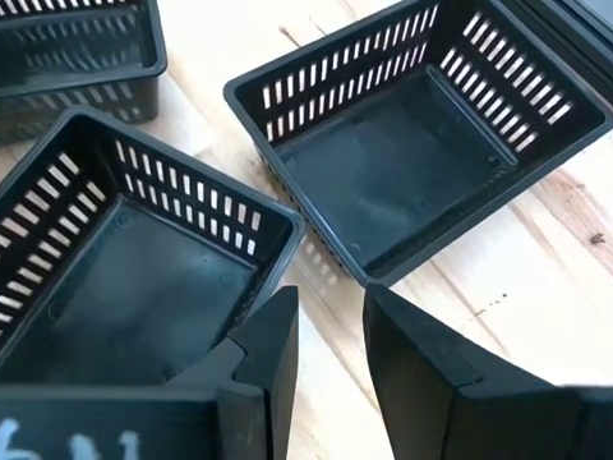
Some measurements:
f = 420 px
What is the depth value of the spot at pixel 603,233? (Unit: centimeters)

25.5

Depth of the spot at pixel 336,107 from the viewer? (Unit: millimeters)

255

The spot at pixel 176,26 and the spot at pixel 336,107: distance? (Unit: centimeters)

12.4

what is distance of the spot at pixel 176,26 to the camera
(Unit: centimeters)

27.4

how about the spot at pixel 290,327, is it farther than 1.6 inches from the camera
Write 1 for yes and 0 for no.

1

